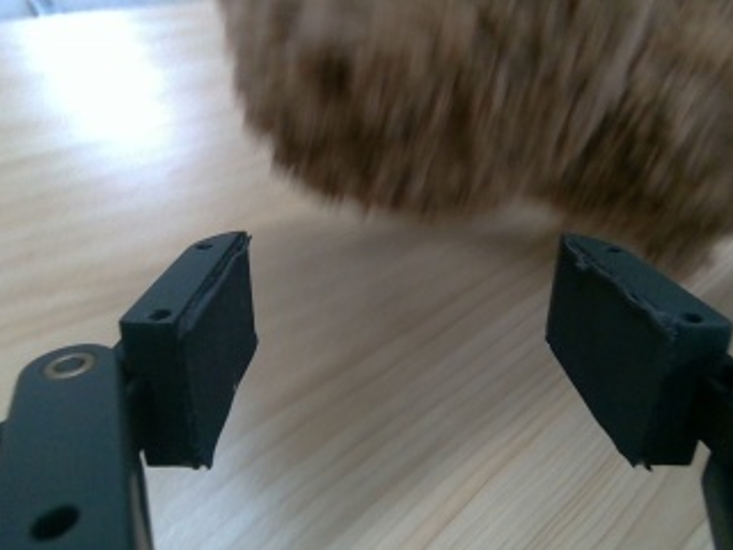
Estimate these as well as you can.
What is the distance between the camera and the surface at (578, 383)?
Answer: About 9.6 centimetres.
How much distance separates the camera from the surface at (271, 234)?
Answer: About 27.3 centimetres.
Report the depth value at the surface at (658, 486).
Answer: About 21.3 centimetres.
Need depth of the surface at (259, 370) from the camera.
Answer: About 21.9 centimetres.
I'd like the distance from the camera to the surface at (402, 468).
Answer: About 20.1 centimetres.
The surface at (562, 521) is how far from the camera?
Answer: About 19.7 centimetres.
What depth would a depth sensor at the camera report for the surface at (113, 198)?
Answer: About 27.2 centimetres.
